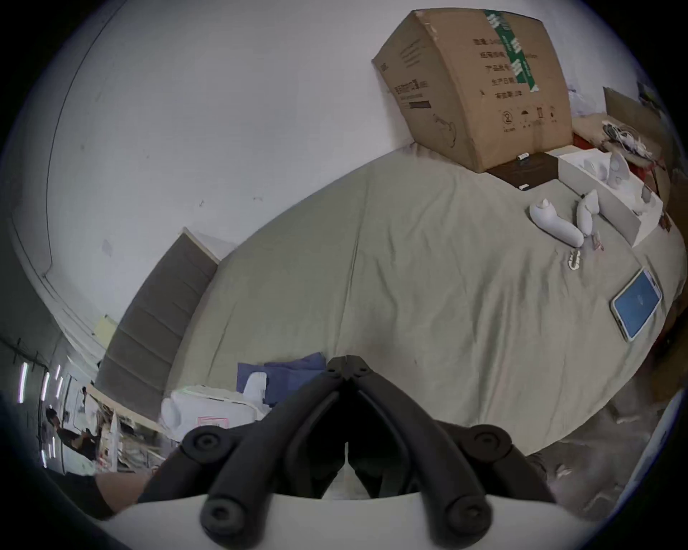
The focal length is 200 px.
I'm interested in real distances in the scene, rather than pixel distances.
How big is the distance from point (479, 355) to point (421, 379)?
0.278 ft

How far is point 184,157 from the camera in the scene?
0.82m

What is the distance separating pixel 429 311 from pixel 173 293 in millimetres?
1277

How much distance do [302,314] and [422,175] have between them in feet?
1.87

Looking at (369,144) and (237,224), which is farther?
(237,224)

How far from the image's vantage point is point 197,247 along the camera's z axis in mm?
1198

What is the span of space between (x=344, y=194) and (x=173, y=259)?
1.11 meters

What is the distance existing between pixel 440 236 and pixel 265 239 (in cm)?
84.2

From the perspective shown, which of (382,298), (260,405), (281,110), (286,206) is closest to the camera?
(260,405)

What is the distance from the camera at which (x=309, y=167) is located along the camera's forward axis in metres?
0.99

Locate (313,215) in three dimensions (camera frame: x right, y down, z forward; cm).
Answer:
(-12.8, -25.5, 83.3)

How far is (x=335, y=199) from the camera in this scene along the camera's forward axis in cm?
81.0

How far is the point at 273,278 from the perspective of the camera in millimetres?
637

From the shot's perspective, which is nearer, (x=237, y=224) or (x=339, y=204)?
(x=339, y=204)

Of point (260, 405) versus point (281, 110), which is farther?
point (281, 110)

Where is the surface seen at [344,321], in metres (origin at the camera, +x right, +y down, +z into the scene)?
(0.000, 0.086, 0.376)

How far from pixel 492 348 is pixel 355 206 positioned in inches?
23.53

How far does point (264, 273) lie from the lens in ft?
2.33

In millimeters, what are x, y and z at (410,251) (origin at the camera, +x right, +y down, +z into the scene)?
(138, -49, 403)

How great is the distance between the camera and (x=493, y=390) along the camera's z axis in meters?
0.18

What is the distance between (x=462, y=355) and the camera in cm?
23.0

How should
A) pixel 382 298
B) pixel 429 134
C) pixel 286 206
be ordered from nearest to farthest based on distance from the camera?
pixel 382 298 < pixel 429 134 < pixel 286 206

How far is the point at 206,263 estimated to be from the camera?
1222mm
